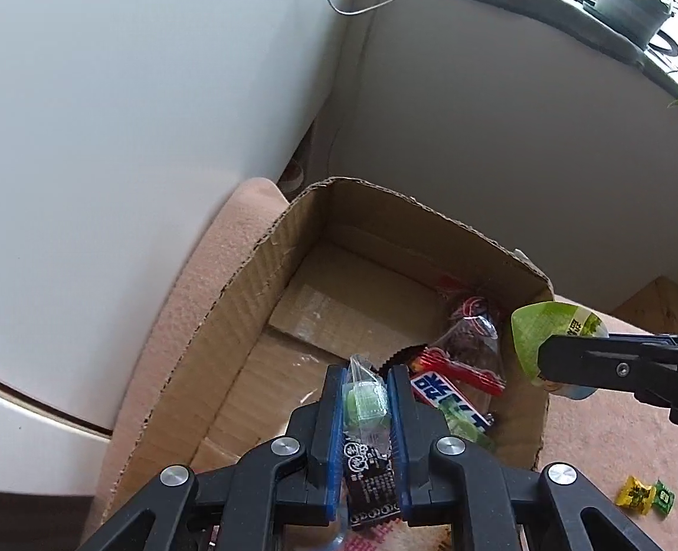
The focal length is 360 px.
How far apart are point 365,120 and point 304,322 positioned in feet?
1.751

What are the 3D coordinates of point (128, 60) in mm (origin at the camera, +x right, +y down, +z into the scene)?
(-93, -93, 118)

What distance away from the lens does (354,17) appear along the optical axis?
47.8 cm

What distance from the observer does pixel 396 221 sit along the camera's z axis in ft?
0.751

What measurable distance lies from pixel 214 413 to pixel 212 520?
0.430ft

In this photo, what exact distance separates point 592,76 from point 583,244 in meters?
0.438

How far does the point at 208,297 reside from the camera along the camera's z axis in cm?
23.4

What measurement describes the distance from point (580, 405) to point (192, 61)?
1.176 feet

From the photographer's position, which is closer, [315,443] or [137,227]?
[315,443]

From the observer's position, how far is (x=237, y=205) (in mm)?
283

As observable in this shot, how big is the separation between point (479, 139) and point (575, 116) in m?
0.191

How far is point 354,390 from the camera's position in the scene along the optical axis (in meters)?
0.105

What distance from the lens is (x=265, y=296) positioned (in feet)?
0.684

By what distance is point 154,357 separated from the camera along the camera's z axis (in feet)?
0.683

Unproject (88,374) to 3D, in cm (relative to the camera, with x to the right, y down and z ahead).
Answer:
(-13.5, 5.1, 15.5)

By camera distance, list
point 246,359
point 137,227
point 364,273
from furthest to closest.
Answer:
point 364,273 → point 246,359 → point 137,227

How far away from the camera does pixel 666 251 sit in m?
0.639

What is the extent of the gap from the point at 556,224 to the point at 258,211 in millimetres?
701

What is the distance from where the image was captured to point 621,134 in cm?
47.6

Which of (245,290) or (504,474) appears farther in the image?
(245,290)

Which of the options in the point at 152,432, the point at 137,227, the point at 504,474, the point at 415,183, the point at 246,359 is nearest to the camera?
the point at 504,474

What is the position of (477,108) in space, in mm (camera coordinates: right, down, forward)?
(236, -294, 554)
